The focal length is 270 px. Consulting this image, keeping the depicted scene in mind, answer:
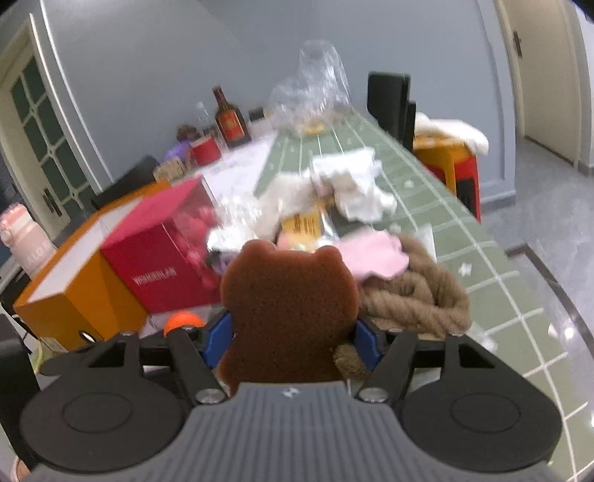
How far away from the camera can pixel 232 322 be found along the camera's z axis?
0.118 m

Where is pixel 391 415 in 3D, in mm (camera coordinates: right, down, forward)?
(20, 34, 47)

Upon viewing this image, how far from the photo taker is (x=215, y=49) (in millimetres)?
863

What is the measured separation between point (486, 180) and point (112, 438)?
5.264ft

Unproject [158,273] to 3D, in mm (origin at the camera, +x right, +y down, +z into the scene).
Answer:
(-145, 25, 274)

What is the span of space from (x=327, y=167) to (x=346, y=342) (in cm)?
24.7

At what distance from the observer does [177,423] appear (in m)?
0.044

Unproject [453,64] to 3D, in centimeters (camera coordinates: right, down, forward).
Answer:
(69.5, -80.4, 85.1)

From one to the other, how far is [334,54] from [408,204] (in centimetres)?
80.0

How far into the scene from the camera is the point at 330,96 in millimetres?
669

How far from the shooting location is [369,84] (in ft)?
2.652

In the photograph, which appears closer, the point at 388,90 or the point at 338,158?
the point at 338,158

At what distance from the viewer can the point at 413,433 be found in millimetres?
41

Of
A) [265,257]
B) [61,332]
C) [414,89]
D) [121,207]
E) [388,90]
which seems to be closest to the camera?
[265,257]

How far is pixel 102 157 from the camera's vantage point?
1124 millimetres

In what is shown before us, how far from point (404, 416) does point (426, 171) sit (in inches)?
15.83

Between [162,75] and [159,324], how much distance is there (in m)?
1.103

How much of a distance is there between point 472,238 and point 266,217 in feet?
0.725

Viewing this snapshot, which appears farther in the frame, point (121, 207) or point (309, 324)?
point (121, 207)

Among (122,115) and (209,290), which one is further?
(122,115)

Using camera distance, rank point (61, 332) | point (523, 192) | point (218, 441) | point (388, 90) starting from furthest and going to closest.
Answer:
point (523, 192) → point (388, 90) → point (61, 332) → point (218, 441)

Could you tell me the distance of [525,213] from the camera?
113.0cm

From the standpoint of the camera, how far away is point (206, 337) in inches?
3.78
